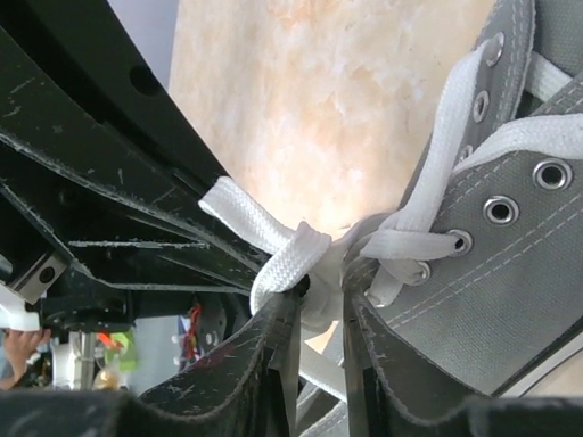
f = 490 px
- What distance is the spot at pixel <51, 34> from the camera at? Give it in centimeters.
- 12.8 centimeters.
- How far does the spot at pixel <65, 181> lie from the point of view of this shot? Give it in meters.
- 0.157 meters.
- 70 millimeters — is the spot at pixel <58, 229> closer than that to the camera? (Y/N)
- N.
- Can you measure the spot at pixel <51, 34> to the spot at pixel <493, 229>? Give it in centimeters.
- 12.6 centimeters.
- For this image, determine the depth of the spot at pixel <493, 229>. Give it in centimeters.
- 13.4 centimeters.
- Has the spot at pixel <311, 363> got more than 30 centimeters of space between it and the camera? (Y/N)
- N.
